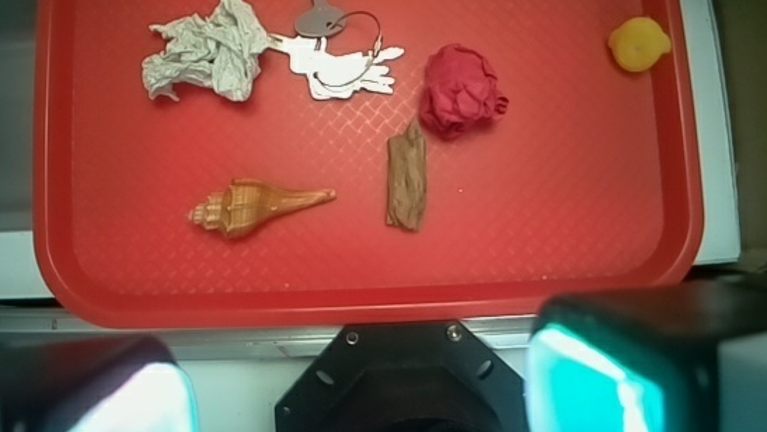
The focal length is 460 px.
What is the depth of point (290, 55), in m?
0.276
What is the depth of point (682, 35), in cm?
26.9
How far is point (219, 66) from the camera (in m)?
0.255
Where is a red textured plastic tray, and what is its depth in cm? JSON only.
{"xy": [361, 307], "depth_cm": 25.8}
